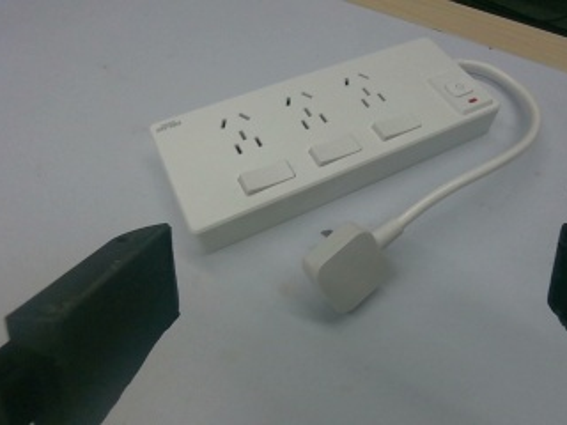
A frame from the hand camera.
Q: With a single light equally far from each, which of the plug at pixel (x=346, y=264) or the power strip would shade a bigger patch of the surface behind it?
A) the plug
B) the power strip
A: B
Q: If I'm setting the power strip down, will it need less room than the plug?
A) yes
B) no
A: B
